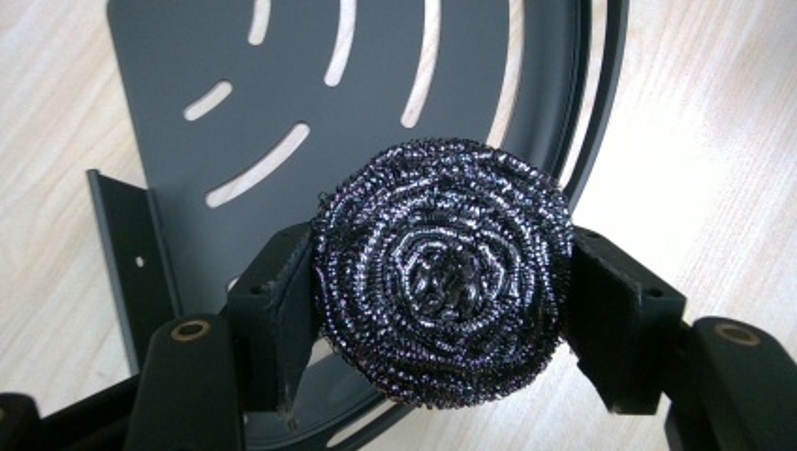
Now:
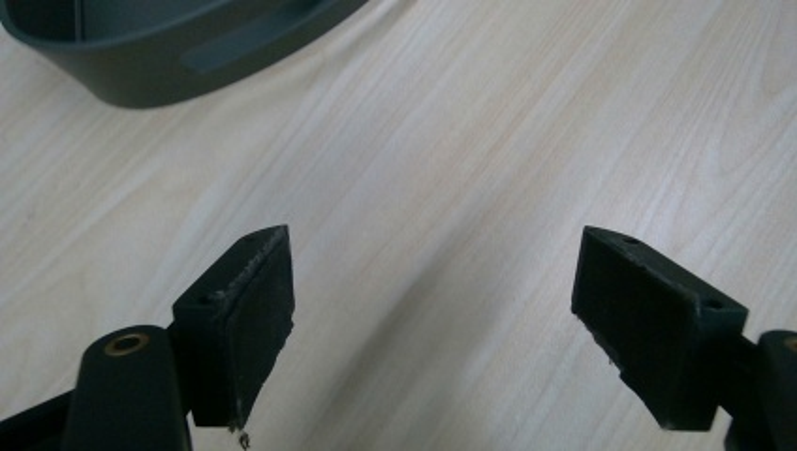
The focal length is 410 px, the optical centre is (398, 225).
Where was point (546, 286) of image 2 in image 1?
out of view
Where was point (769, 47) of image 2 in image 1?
out of view
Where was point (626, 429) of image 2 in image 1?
out of view
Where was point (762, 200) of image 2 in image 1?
out of view
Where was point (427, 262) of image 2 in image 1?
out of view
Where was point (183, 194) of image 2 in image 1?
out of view
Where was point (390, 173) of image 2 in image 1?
out of view
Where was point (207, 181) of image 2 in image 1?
out of view
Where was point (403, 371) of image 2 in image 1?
out of view
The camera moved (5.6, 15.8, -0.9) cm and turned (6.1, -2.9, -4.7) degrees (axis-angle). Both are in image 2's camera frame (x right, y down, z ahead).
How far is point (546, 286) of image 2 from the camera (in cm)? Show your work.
Same point in image 1: out of view, so can't triangulate
Depth ≈ 15.8 cm
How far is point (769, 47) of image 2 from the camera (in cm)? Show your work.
Same point in image 1: out of view, so can't triangulate
Depth ≈ 17.9 cm
